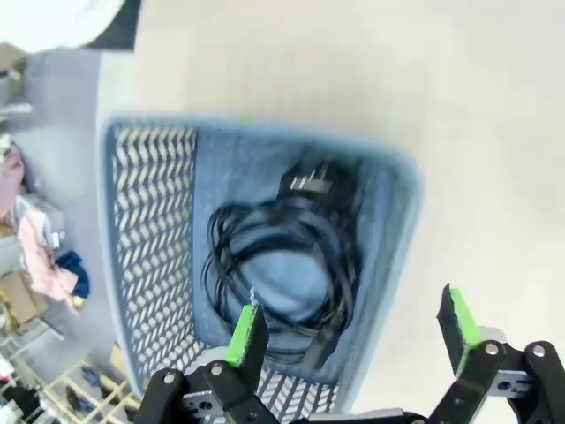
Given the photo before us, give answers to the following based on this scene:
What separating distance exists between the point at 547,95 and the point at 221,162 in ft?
1.06

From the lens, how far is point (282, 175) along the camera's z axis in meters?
0.28

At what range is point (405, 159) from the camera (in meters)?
0.14

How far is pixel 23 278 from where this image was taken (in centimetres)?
222.9

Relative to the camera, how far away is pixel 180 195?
0.32 meters

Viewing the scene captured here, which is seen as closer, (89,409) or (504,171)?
(504,171)

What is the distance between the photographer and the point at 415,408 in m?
0.33

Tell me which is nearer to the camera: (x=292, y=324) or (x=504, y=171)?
(x=504, y=171)

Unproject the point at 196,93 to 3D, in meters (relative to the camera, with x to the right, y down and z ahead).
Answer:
(-0.091, -0.130, 0.310)

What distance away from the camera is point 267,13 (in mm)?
261

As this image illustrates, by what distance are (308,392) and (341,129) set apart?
29.7 cm

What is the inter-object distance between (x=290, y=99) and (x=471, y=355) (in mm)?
254

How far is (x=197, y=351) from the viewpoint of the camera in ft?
1.27

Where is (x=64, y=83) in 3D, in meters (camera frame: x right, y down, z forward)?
(-1.391, -0.846, 1.562)

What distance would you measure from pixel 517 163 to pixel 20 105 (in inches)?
109.73

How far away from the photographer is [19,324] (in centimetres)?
211.1

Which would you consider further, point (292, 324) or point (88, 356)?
point (88, 356)

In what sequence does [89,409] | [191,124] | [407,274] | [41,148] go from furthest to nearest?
[89,409], [41,148], [407,274], [191,124]

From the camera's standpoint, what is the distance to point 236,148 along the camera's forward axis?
308 mm

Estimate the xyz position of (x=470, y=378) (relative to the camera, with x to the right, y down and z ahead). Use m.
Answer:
(0.055, 0.047, 0.074)

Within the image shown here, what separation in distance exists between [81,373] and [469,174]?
10.840 ft

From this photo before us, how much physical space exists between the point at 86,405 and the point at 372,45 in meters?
3.06

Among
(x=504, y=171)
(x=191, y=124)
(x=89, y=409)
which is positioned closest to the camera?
(x=191, y=124)
